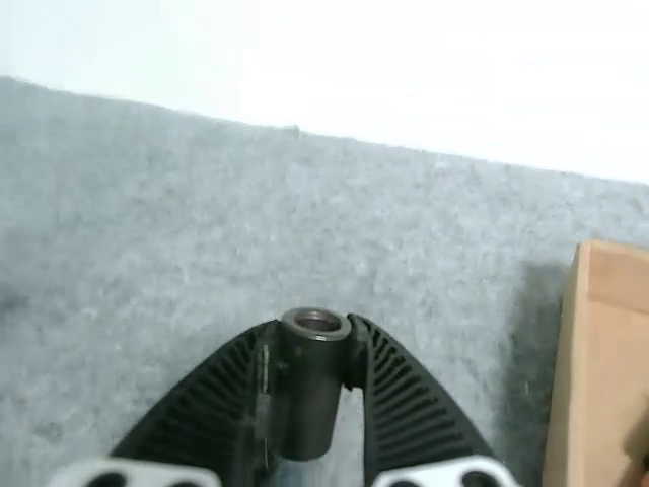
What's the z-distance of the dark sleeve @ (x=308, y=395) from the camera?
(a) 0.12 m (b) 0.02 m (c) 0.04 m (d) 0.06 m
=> a
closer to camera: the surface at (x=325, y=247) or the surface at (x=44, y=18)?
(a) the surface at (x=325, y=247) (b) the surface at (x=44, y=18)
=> a
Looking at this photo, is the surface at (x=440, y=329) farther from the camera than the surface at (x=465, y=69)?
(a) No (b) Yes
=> a
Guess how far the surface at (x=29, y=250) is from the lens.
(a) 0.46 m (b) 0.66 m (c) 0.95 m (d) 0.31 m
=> d
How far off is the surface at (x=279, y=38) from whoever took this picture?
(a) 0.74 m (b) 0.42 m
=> b
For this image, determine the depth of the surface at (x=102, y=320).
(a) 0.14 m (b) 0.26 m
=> b
